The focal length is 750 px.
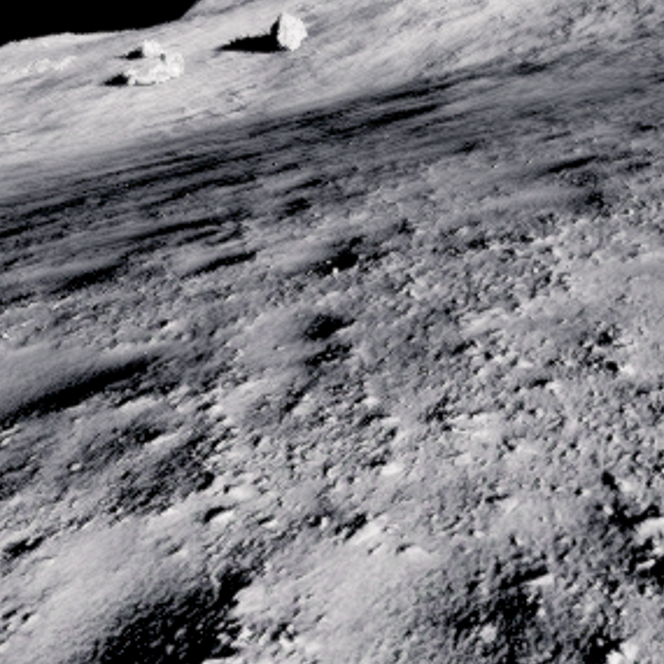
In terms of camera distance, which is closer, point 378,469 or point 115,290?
point 378,469

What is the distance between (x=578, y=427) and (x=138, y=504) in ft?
5.67

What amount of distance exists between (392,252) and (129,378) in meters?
2.39

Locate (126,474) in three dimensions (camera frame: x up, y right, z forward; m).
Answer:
(-0.58, -0.85, 3.01)

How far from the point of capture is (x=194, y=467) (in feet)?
9.89

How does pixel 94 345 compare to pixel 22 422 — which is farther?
pixel 94 345

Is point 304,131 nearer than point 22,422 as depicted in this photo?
No

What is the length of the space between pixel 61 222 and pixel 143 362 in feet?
20.7

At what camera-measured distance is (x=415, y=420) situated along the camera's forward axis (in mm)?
3170

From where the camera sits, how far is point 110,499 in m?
2.85

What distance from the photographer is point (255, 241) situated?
21.5ft

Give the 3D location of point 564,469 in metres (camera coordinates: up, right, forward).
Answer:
(-0.49, 0.82, 2.76)

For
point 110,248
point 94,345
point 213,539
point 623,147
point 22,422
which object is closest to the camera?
point 213,539

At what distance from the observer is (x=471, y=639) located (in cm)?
209

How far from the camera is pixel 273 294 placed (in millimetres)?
4953

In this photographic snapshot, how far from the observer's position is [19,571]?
2500 millimetres

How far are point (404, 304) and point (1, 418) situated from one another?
2305 mm

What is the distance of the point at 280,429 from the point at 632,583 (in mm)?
1493

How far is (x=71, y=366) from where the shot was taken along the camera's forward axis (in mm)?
4135

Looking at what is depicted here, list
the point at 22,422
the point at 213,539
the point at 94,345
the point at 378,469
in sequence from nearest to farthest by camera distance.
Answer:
the point at 213,539
the point at 378,469
the point at 22,422
the point at 94,345

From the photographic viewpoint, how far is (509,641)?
2072 millimetres

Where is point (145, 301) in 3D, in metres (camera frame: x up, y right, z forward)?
(0.22, -1.34, 5.19)

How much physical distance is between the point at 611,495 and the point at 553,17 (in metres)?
44.2
